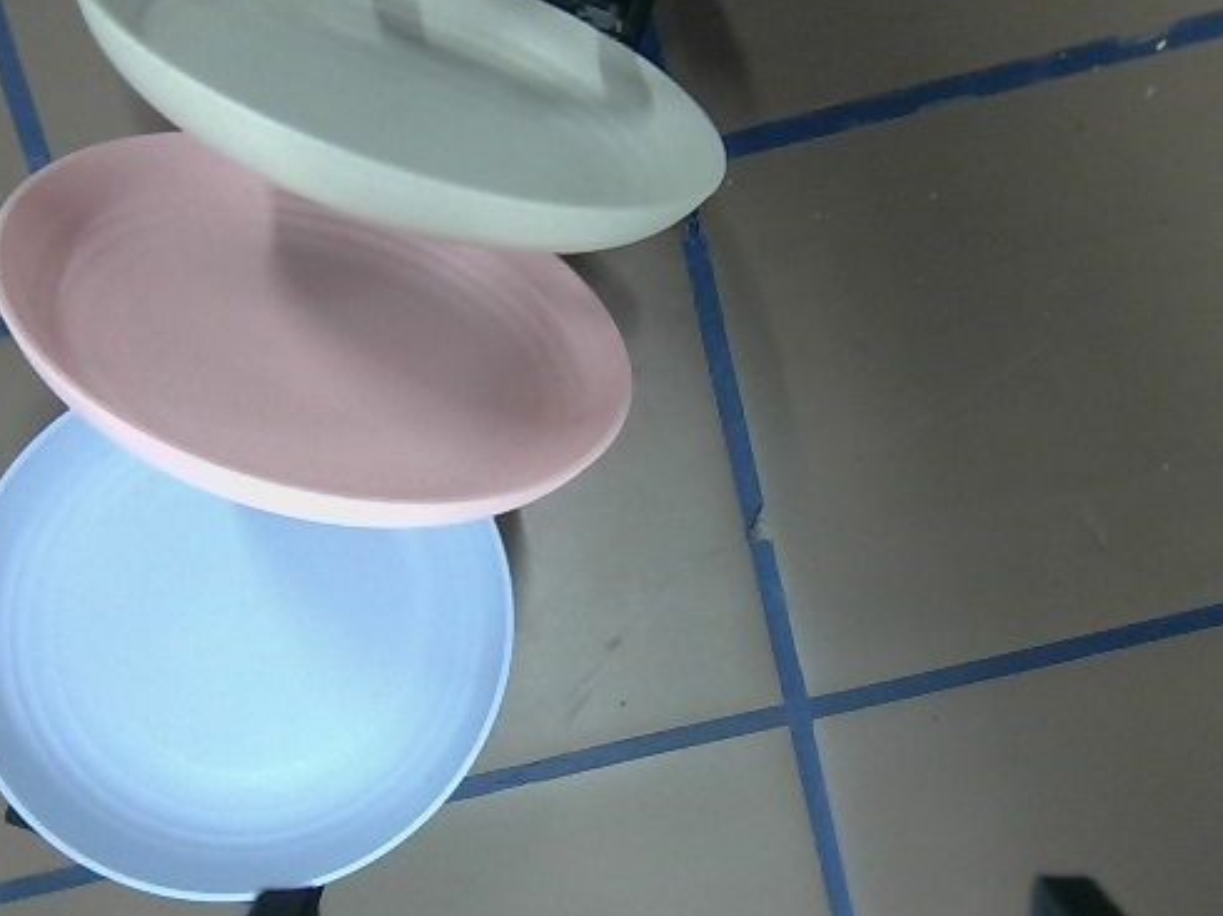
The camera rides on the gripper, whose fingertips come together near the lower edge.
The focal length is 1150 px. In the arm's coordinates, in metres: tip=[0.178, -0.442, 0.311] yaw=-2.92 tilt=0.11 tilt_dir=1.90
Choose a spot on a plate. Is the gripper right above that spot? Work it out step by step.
Plate: at (405, 91)
Where the gripper would land: (596, 469)
Error right in the picture ≈ -0.060 m
Error up in the picture ≈ 0.138 m
Picture right, in the arm's axes = (cos(yaw), sin(yaw)) = (cos(-2.92), sin(-2.92)) = (-0.976, -0.220)
Picture up, in the arm's axes = (-sin(yaw), cos(yaw)) = (0.220, -0.976)
Move = error right × picture right + error up × picture up = -0.060 × (-0.976, -0.220) + 0.138 × (0.220, -0.976) = (0.089, -0.121) m
New position = tip + move = (0.178, -0.442) + (0.089, -0.121) = (0.267, -0.563) m
Length of the move = √(0.089² + (-0.121)²) = 0.150 m
Lined up (within 0.02 m)? 0.150 ≥ 0.02, so no
